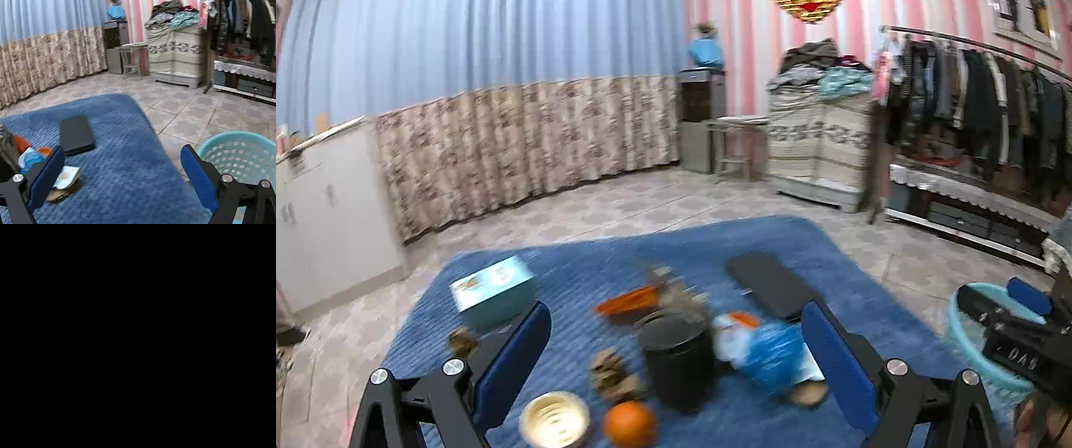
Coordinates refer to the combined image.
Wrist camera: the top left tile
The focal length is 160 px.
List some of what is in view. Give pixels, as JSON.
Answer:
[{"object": "light blue mesh basket", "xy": [248, 164]}]

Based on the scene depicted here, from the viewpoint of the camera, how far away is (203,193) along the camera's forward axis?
73 millimetres

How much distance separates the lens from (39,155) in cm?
22.4

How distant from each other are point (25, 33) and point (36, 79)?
0.801 metres

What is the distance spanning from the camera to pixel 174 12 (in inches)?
68.78

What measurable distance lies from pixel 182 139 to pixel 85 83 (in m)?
2.030

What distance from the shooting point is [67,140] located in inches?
13.00

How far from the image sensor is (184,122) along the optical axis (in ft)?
4.287

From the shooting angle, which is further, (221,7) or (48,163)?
(221,7)

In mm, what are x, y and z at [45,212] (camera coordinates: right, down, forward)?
(-141, 167, 179)

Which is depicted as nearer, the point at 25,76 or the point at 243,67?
the point at 243,67

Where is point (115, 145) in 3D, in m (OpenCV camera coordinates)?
(-0.048, 0.072, 0.329)

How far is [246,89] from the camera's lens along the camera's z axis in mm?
1589

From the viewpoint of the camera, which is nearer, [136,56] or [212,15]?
[212,15]

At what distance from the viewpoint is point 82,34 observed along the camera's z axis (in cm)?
249.6

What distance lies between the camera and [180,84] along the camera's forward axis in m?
2.077

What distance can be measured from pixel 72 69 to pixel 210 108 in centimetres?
236.4

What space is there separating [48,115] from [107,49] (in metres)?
2.684
